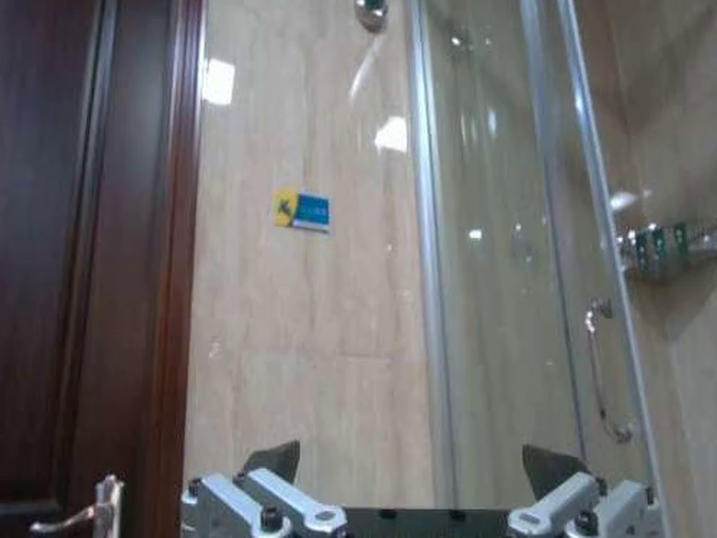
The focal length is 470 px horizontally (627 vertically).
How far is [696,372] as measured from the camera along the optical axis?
125.7 cm

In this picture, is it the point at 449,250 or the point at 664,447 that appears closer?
the point at 449,250

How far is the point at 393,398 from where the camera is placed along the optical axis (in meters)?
0.99

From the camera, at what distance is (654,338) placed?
1.33 m

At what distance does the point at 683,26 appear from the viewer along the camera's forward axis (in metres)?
1.41

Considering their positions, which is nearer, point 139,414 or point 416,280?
point 139,414

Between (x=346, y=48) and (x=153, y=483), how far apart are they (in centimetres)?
84.9

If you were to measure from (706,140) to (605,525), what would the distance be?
5.094 feet

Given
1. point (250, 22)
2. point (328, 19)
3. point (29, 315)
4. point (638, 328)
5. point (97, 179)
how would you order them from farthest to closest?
point (638, 328), point (328, 19), point (250, 22), point (97, 179), point (29, 315)

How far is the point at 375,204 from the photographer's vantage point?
1.10 metres

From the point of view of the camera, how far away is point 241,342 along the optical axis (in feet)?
3.00

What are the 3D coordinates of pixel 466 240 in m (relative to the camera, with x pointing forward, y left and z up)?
(1.061, -0.249, 0.050)

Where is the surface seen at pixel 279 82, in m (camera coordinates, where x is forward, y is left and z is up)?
(1.097, 0.176, 0.316)

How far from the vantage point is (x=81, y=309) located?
91.9 centimetres

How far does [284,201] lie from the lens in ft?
3.36

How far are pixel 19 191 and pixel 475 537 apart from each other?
3.499ft

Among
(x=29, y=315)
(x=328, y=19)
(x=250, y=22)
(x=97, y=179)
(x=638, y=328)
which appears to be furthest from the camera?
(x=638, y=328)

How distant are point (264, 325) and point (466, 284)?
44.2 centimetres

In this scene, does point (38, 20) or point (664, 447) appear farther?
point (664, 447)

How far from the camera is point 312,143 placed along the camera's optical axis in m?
1.09

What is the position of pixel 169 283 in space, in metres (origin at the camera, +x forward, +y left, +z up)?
(0.887, 0.344, -0.021)

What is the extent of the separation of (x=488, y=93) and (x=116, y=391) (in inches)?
34.64
